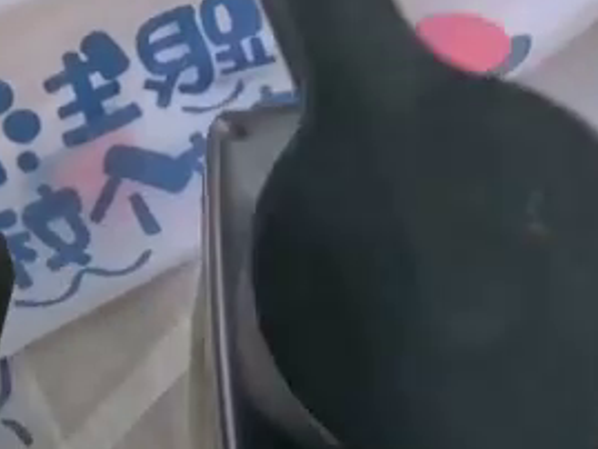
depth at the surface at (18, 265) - 6.6in
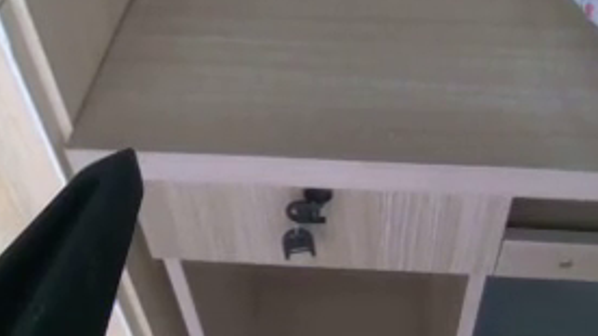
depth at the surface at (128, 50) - 22.1in
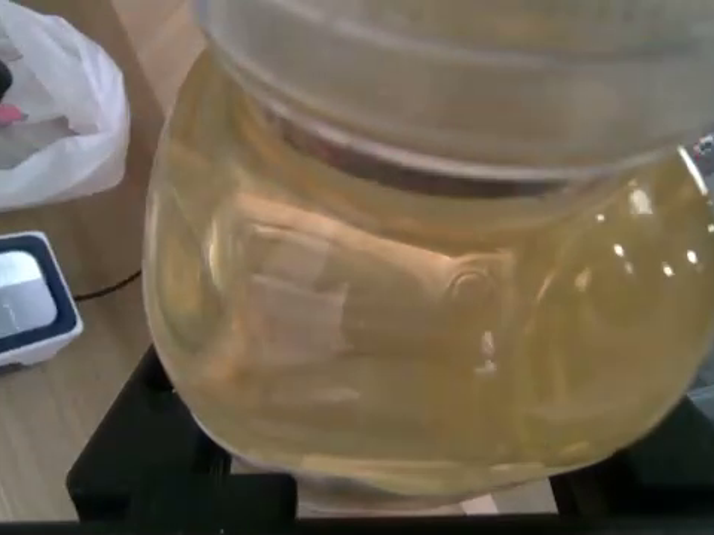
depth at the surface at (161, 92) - 23.9in
